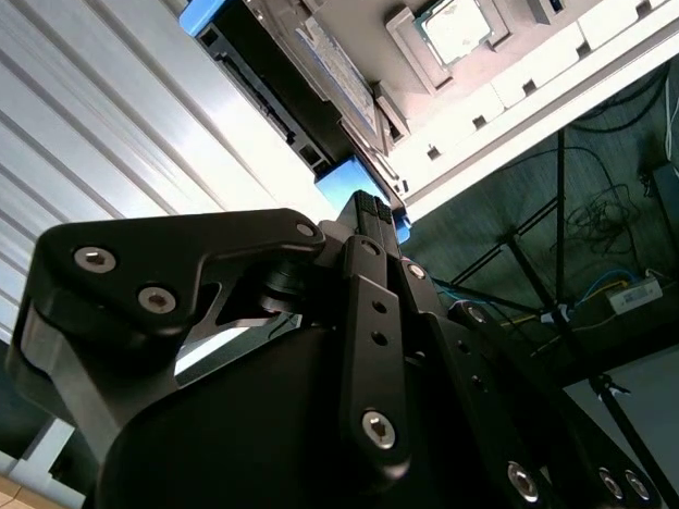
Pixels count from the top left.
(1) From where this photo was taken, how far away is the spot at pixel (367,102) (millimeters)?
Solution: Looks like 240 millimeters.
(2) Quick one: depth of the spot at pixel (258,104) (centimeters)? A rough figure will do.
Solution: Depth: 16 centimeters.
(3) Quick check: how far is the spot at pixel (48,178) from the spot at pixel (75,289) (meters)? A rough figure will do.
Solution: The distance is about 0.35 meters.
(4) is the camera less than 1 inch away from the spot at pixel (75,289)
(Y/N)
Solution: N
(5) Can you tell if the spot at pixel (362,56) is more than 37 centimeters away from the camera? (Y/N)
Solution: N
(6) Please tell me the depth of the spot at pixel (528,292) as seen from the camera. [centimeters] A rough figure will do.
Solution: Estimated at 140 centimeters.
